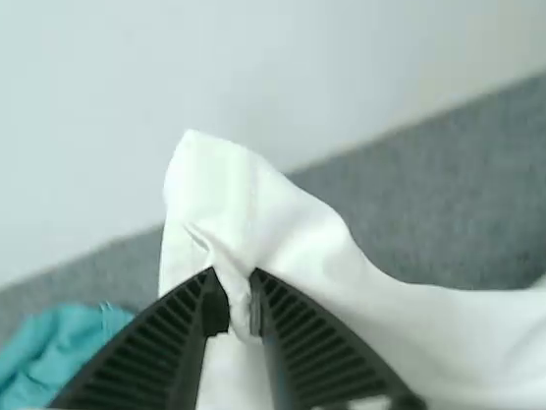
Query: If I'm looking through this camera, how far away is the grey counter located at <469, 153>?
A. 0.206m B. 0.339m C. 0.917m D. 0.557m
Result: D
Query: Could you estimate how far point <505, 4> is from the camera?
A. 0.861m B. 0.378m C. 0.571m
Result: C
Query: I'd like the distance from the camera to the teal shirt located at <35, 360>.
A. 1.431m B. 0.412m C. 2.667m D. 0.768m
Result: B
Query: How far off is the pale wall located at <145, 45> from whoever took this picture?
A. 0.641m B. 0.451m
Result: B
